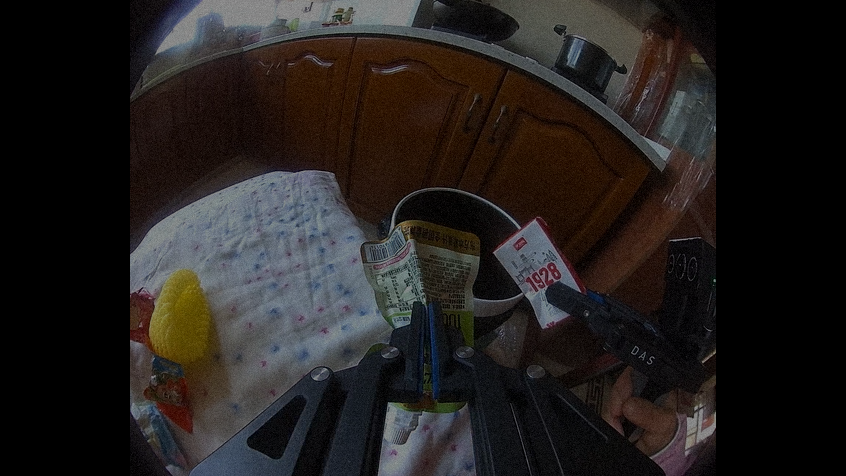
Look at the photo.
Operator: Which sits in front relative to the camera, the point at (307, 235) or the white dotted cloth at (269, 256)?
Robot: The white dotted cloth at (269, 256)
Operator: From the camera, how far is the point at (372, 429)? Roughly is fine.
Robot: About 4 cm
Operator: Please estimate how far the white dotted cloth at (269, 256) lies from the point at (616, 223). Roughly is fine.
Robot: About 89 cm
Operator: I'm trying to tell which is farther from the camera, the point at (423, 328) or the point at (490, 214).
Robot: The point at (490, 214)
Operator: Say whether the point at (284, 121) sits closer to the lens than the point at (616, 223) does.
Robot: No
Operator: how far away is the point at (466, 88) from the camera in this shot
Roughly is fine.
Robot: About 44 cm
